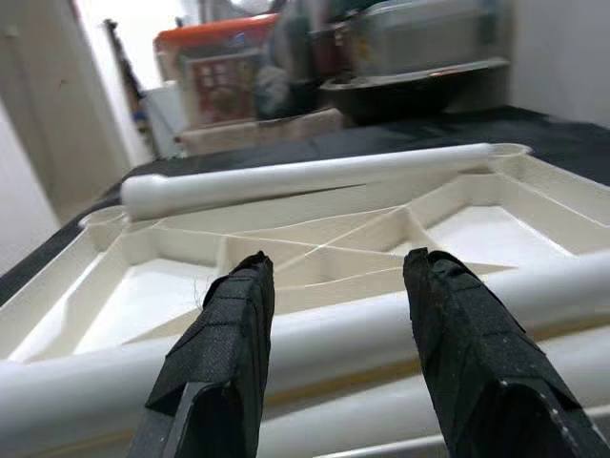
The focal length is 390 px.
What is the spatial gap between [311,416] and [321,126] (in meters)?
1.068

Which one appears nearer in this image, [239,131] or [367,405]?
[367,405]

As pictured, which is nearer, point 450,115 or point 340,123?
point 450,115

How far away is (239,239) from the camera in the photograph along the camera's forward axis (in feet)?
1.108

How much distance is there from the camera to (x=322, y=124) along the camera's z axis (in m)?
1.156

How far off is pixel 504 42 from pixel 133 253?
31.76 inches

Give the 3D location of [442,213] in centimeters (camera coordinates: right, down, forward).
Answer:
(12.7, -1.3, 37.1)

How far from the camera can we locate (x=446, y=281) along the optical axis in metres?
0.084

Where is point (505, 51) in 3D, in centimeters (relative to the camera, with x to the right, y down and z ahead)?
(40.0, -35.7, 80.0)

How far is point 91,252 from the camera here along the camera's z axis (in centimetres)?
41.3

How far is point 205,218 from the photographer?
0.407 meters

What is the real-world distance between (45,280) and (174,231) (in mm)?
115

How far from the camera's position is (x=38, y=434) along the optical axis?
0.143m

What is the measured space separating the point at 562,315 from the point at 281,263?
0.612 ft

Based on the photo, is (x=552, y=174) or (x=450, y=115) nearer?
(x=552, y=174)

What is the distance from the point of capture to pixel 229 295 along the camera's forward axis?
82 mm

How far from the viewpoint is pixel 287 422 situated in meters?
0.155

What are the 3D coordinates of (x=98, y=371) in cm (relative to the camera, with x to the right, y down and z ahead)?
(-8.1, 5.6, 15.2)

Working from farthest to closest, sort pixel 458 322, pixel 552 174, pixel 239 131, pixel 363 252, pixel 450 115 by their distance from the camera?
pixel 239 131 > pixel 450 115 > pixel 552 174 > pixel 363 252 > pixel 458 322

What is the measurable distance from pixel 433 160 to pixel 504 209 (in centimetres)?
8.2

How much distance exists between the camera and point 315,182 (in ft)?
1.331

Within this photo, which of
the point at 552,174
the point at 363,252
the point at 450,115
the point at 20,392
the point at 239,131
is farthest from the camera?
the point at 239,131

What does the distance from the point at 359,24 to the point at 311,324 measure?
86.8 centimetres
